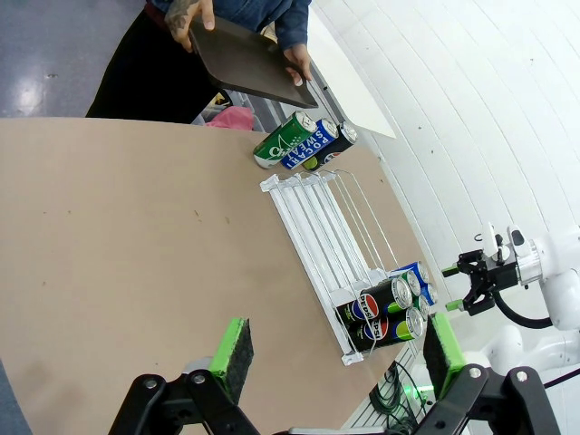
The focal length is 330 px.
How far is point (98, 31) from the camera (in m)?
1.621
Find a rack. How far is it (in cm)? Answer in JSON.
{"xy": [327, 215], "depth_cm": 72.9}
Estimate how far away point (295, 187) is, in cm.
68.4
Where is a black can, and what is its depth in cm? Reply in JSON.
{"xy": [347, 138], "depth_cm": 68.4}
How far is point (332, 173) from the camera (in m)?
0.797
